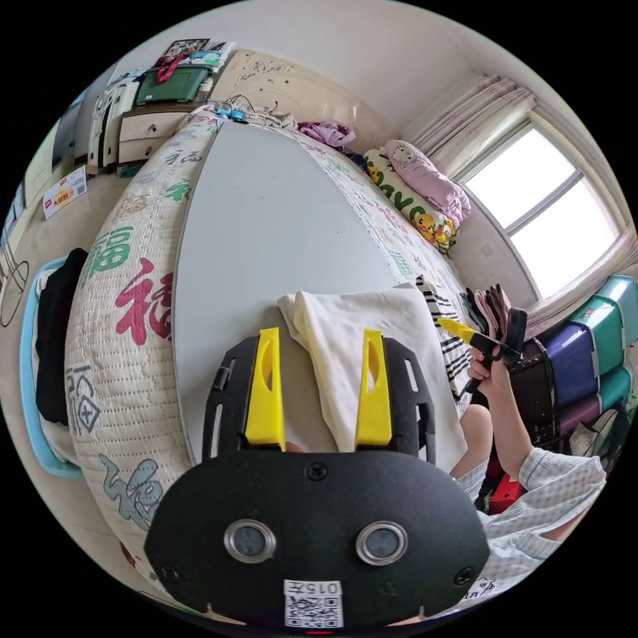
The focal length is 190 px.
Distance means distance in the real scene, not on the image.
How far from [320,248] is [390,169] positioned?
4.455 ft

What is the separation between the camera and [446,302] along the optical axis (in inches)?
22.23

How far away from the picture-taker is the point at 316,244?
1.001 feet

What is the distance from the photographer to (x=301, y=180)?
42.7 centimetres

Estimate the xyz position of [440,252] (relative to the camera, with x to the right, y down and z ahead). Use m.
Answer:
(0.915, -0.556, 1.198)

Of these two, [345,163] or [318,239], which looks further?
[345,163]

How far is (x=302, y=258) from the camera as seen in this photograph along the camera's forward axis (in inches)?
10.55

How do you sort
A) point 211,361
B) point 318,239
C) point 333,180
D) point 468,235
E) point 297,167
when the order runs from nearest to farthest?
point 211,361 → point 318,239 → point 297,167 → point 333,180 → point 468,235

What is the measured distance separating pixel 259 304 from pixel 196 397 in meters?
0.114

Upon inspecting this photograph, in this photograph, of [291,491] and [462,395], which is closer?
[291,491]

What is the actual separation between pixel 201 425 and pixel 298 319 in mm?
134

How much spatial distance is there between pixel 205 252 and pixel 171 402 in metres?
0.167

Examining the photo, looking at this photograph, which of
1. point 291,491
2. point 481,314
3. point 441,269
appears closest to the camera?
point 291,491

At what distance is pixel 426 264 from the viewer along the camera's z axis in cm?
69.1

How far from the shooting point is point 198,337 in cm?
14.7

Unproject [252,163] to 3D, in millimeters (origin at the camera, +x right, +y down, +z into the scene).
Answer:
(-177, -415, 355)

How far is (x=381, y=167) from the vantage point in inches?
41.76

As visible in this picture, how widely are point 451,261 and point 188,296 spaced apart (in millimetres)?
1722

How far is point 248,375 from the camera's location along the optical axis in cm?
8.4

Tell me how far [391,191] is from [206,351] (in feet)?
4.602

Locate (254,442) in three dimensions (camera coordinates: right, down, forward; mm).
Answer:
(-25, 44, 59)

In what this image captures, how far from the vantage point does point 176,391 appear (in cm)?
12.7

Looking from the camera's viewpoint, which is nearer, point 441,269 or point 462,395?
point 462,395
